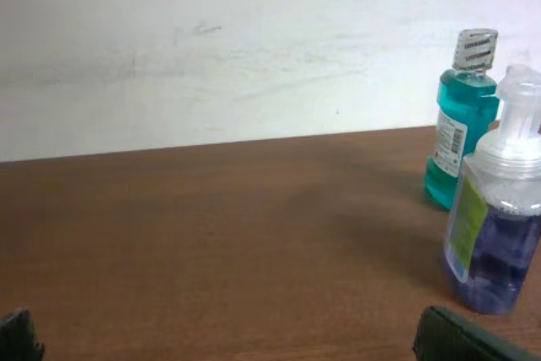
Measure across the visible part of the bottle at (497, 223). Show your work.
Real size ≈ 17.9 cm
Edges: (477, 311), (534, 70)
Apparent size = √((534 - 477)² + (311 - 70)²) = 248 px
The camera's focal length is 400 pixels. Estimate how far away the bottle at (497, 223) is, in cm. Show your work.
Distance = focal length · real size / apparent size = 400 · 17.9 / 248 = 28.9 cm
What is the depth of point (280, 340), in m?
0.300
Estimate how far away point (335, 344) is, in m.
0.292
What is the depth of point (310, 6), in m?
0.533
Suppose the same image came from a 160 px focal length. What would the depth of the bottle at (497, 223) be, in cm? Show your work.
Distance = focal length · real size / apparent size = 160 · 17.9 / 248 = 11.5 cm
